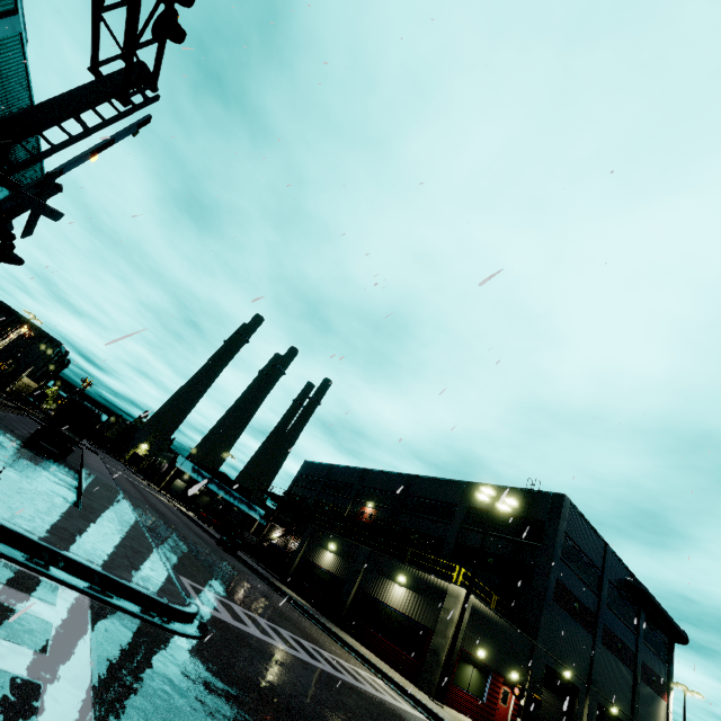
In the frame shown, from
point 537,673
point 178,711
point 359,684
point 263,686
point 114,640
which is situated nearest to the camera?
point 178,711

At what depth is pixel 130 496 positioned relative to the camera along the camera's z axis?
27000mm

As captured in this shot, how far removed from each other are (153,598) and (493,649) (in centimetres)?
2110

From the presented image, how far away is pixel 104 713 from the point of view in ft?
11.8

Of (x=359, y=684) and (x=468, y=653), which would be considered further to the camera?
(x=468, y=653)

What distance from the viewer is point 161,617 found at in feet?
22.2

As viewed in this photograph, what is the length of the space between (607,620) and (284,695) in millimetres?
33306

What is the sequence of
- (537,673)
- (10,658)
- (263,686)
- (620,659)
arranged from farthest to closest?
(620,659) > (537,673) > (263,686) > (10,658)

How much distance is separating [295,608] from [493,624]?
11.5 m

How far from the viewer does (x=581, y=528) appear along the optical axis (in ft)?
93.0

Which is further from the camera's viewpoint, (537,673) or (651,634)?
(651,634)

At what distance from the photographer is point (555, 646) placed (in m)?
23.8

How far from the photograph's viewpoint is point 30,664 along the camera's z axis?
3.65m

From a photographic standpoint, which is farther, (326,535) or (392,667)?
(326,535)

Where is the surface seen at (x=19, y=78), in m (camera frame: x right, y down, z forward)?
(-18.98, -15.72, 20.08)

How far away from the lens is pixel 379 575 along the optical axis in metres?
23.9

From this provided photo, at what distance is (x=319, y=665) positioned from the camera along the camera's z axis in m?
11.2

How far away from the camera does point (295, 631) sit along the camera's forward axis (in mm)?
14336

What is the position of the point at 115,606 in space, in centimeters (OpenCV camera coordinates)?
(-417, 419, 613)

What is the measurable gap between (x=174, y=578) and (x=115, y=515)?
5737mm

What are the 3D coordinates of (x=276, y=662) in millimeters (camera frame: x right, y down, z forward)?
(-2030, 7316, 8719)

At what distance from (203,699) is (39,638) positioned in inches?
91.0

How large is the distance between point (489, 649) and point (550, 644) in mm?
6744
